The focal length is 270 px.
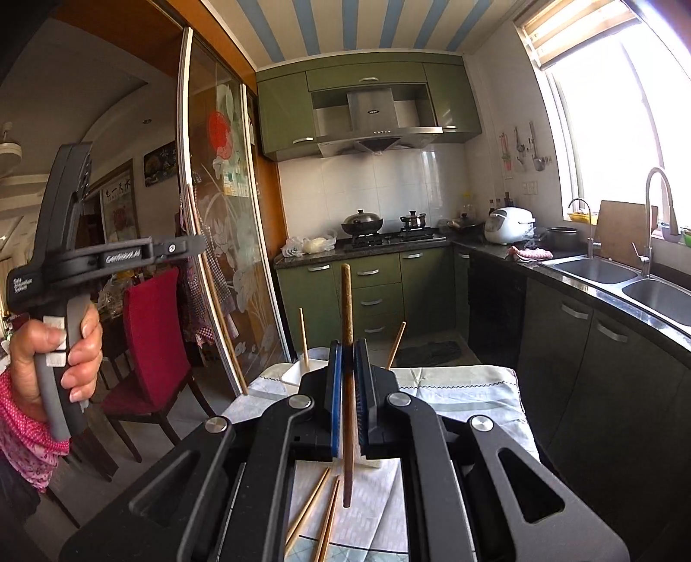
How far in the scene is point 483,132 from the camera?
169.8 cm

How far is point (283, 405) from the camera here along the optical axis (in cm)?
7.8

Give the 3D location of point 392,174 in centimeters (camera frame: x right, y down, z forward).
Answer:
(43.9, -98.6, 219.5)

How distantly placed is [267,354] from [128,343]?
2.900 ft

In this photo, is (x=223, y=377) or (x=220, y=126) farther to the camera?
(x=223, y=377)

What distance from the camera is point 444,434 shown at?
6.6cm

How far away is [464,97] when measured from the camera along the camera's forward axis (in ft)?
5.284

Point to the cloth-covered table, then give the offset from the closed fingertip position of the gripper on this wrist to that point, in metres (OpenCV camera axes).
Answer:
(454, 385), offset (0.229, 0.171, 0.364)

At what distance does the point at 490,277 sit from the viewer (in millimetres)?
1262

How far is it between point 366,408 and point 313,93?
2.230m

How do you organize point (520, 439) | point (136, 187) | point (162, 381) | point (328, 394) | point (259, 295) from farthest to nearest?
point (136, 187) → point (259, 295) → point (162, 381) → point (520, 439) → point (328, 394)

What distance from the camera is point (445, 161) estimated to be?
214.6 cm

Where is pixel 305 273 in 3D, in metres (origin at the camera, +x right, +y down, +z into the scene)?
(-0.264, -0.089, 1.872)

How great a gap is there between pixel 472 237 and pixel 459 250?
168 millimetres

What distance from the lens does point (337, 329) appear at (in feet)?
6.550

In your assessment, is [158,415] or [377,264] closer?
[158,415]

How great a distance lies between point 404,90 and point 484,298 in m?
1.778

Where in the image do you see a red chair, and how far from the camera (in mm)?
(151,337), 935 mm

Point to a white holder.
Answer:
[296,372]

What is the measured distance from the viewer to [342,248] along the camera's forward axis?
200.3 cm
